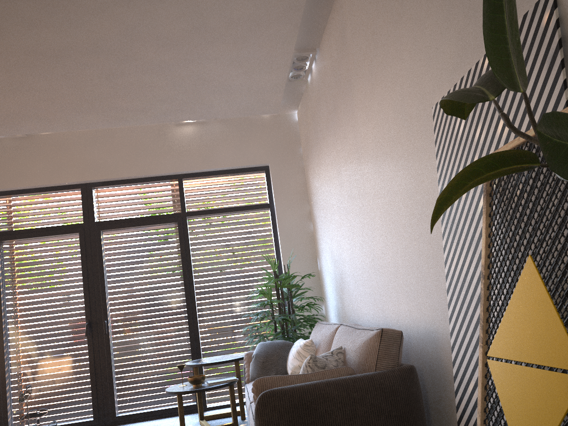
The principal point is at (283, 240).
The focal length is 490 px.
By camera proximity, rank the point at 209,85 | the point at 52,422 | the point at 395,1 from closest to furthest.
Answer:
the point at 395,1 → the point at 52,422 → the point at 209,85

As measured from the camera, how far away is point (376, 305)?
12.7 feet

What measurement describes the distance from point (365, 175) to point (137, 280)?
344cm

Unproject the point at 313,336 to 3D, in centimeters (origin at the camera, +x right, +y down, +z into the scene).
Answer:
(27, 87, 441)

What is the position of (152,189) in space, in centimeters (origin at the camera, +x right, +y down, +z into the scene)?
(-166, -63, 621)

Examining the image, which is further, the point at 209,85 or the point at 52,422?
the point at 209,85

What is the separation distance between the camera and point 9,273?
5877 mm

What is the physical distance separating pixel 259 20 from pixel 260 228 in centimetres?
282

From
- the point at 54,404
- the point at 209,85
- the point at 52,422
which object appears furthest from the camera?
the point at 54,404

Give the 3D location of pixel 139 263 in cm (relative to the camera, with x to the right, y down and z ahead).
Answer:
(-178, 29, 606)

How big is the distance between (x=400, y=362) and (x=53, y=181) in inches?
190

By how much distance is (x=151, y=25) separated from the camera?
3.87 m

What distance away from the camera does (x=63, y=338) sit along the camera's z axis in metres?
5.84

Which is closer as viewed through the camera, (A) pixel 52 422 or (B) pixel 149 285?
(A) pixel 52 422

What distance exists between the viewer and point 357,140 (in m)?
3.89

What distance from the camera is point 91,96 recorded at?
4914mm

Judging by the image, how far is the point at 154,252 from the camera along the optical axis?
240 inches

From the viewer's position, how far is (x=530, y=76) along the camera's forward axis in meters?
1.70

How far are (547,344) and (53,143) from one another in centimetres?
595

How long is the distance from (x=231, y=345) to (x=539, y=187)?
4.90 meters

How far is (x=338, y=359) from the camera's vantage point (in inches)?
121

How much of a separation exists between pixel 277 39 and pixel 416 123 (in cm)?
207

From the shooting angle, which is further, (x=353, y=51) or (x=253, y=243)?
(x=253, y=243)
